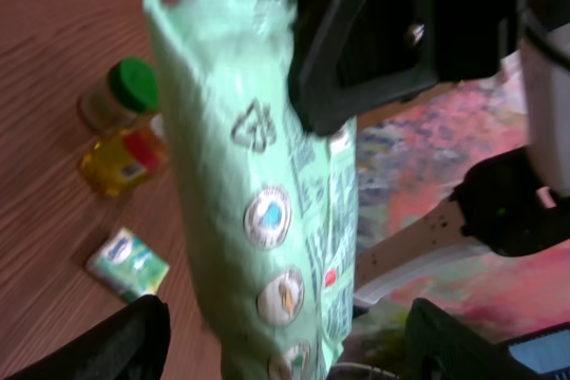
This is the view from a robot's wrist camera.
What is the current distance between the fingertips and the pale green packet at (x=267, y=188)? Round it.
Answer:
4 cm
